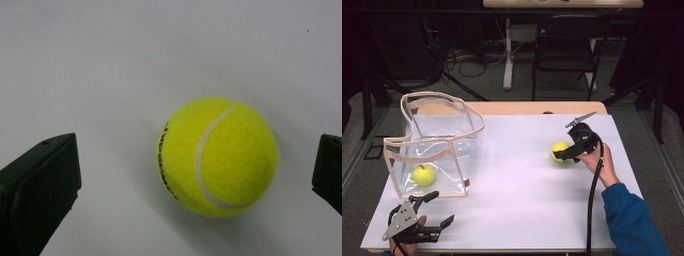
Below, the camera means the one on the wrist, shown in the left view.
At what distance from the camera does the surface at (40,149) appear? (in cm)
=> 7.6
What's the range from the camera to the surface at (141,220)? (in cm)
=> 16.3
i need the depth for the yellow tennis ball @ (218,156)
(in cm)
=> 10.7
how far is the surface at (23,128) from the yellow tennis ball @ (218,156) in real life
(in cm)
=> 16.2
Identify whichever of the surface at (192,225) and the surface at (27,184) lies farther from the camera.
=> surface at (192,225)
